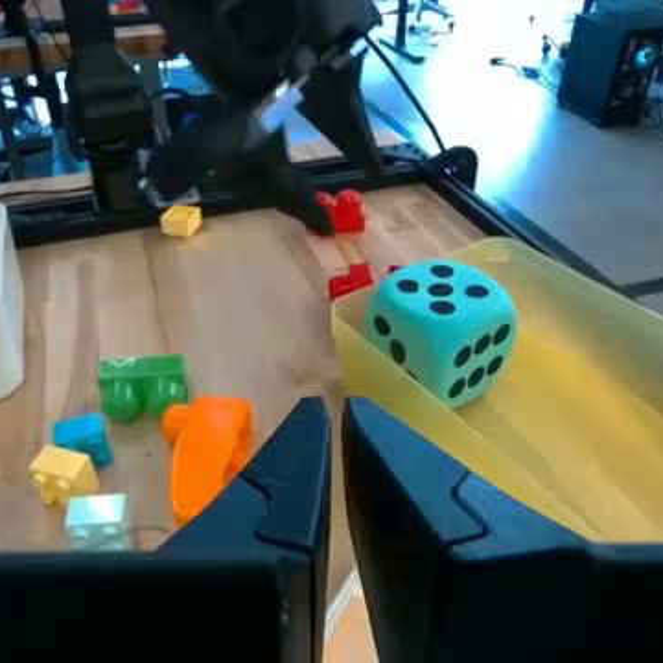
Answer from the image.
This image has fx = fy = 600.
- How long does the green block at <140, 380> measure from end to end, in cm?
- 6.1cm
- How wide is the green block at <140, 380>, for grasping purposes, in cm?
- 3.9cm
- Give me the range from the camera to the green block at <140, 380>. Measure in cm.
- 42.9cm
